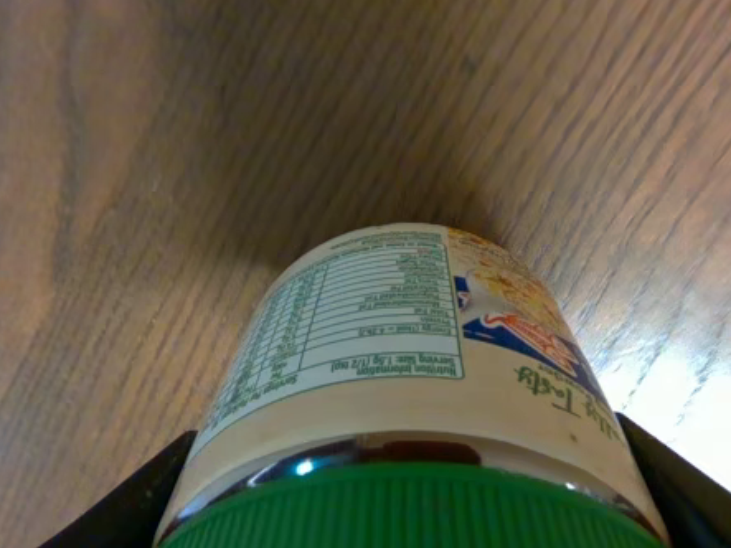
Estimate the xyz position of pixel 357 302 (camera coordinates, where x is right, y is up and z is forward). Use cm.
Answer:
(-0.1, -0.4, 8.0)

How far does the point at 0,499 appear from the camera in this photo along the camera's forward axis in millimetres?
173

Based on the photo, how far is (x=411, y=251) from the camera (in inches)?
3.57

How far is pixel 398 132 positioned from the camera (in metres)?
0.125

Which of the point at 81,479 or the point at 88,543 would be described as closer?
the point at 88,543

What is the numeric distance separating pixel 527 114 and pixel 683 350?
0.217 ft

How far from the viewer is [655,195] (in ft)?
0.380

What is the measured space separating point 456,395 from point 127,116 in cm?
11.6

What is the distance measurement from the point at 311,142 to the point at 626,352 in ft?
0.297

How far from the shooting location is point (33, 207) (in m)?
0.149

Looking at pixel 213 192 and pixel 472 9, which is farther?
pixel 213 192

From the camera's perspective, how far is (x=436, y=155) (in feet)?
0.406

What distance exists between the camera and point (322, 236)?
0.134 m

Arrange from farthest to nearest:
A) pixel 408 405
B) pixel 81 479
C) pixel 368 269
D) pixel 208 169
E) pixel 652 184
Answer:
pixel 81 479
pixel 208 169
pixel 652 184
pixel 368 269
pixel 408 405

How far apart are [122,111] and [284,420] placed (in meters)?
0.107

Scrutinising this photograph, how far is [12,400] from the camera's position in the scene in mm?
164

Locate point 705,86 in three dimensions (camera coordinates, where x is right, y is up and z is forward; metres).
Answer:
(0.072, 0.040, 0.109)

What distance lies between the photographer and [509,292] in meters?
0.086

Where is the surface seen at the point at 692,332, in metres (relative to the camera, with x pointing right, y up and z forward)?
(0.076, -0.014, 0.120)

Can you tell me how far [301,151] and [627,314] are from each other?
0.087 m

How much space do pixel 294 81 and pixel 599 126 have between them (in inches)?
2.78

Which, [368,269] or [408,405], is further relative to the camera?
[368,269]

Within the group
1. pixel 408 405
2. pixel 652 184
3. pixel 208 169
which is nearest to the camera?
pixel 408 405
